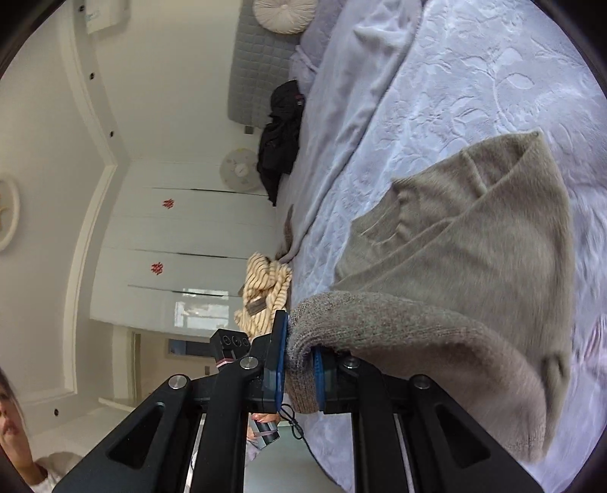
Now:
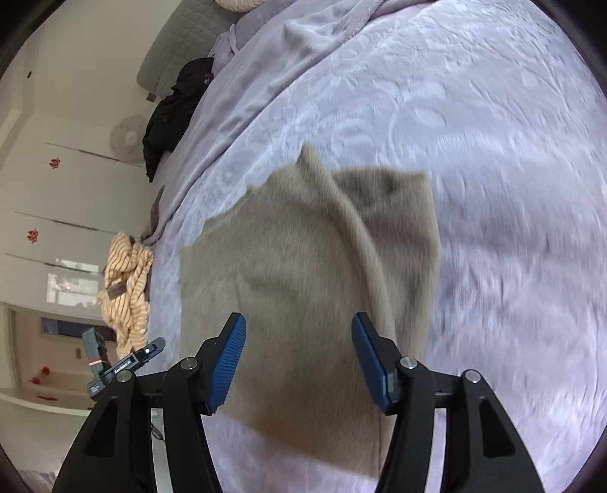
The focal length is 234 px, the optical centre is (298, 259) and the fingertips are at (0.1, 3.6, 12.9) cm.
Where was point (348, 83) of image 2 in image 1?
[443, 68]
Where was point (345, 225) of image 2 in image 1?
[489, 196]
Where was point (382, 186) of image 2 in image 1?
[511, 151]
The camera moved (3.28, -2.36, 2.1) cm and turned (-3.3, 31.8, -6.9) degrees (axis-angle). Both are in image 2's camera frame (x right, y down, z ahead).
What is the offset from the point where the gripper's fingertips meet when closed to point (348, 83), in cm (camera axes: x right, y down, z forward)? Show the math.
Same point in image 1: (443, 68)
Lens distortion: too large to triangulate
Depth by eye ~ 21.0 cm
Right of the camera ~ 5.8 cm
Down from the camera ~ -20.3 cm
From the fingertips = (right, down, depth) - fingertips = (5.8, -20.3, 21.0) - (0.1, 3.6, 12.9) = (5.7, -23.9, 8.1) cm
If I closed now, would that point be between the fingertips? no
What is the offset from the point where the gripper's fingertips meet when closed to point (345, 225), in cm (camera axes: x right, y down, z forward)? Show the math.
Same point in image 1: (489, 196)
Lens distortion: too large to triangulate
Depth by eye ~ 16.6 cm
Right of the camera = (x - centre x) * depth / focal length = (345 - 298) * 16.6 / 234 = 3.3 cm
Down from the camera = (y - centre y) * depth / focal length = (225 - 259) * 16.6 / 234 = -2.4 cm
From the fingertips = (right, down, depth) - fingertips = (3.3, -2.4, 16.6) - (0.1, 3.6, 12.9) = (3.2, -6.0, 3.7) cm
If I closed now, would that point be between the fingertips? no
